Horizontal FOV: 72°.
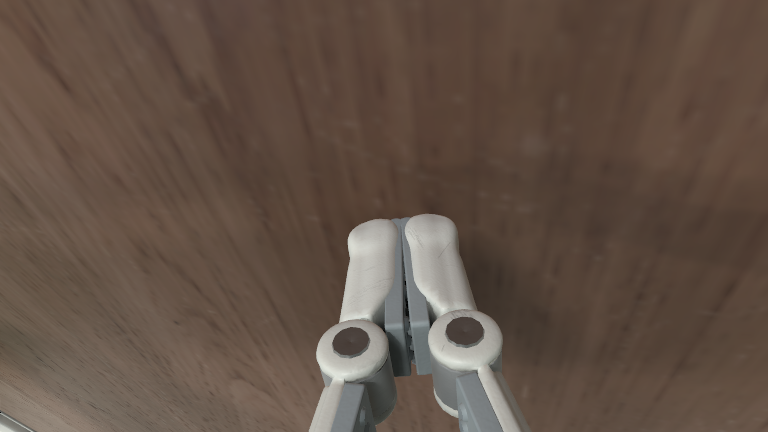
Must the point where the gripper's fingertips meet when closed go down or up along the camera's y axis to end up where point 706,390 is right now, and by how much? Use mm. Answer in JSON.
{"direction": "down", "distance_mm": 54}

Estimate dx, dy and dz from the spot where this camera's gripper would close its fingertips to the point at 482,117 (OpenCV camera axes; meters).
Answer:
(0.020, -0.037, 0.015)

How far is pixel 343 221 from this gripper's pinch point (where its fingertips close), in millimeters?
68

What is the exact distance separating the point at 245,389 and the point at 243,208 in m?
0.206

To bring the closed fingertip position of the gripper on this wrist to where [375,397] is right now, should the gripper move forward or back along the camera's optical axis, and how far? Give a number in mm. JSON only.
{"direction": "back", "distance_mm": 26}

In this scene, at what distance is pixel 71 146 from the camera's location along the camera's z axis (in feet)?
0.638

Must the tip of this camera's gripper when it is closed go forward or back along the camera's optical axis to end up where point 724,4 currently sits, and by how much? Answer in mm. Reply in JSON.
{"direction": "back", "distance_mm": 20}

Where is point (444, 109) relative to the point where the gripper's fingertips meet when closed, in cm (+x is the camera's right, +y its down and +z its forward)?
(1.1, -4.0, 1.6)

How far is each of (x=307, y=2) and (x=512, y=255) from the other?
3.91 inches

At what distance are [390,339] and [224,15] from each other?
9.0cm

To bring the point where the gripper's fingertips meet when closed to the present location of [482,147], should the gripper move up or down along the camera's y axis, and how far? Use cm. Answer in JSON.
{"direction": "up", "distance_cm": 3.1}

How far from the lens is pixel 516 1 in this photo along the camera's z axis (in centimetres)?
11.0

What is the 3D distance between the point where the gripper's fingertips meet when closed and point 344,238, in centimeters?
7.4

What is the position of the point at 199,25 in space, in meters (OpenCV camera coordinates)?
(-0.048, -0.049, 0.137)

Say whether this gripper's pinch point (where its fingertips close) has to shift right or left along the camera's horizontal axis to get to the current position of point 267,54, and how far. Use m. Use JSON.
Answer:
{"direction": "left", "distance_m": 0.035}

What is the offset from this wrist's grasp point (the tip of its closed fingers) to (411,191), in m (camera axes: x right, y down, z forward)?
(0.003, -0.020, 0.043)

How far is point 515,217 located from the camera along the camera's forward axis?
15.9 cm

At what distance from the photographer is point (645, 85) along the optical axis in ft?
0.380

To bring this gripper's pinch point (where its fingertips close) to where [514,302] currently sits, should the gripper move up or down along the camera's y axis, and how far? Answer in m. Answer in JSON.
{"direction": "down", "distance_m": 0.019}

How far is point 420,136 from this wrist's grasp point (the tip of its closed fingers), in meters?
0.043
